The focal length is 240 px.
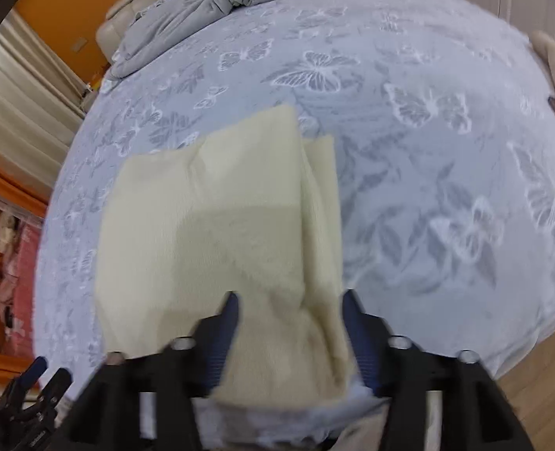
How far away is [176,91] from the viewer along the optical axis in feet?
1.481

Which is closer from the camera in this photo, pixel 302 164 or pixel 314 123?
pixel 302 164

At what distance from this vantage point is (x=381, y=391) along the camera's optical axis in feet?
0.193

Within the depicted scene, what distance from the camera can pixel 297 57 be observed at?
0.347 meters

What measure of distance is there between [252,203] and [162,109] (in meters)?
0.415

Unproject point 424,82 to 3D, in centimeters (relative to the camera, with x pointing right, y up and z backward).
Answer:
(19.7, 20.1, -24.3)

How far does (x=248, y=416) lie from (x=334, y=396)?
97 millimetres

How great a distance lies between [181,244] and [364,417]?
208mm

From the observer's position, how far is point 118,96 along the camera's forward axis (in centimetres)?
68.1

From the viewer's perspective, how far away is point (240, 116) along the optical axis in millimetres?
318

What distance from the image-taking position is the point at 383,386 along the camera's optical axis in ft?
0.191

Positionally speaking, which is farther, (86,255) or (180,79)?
(180,79)

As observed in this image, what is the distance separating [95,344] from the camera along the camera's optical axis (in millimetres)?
260

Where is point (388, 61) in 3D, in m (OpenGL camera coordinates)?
(0.165, 0.255, -0.279)

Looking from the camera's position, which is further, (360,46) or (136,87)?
(136,87)

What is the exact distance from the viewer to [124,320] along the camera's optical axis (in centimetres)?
17.2

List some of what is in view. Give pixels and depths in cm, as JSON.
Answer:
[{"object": "garment", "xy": [217, 224], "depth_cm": 18.2}]

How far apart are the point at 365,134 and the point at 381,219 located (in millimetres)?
102
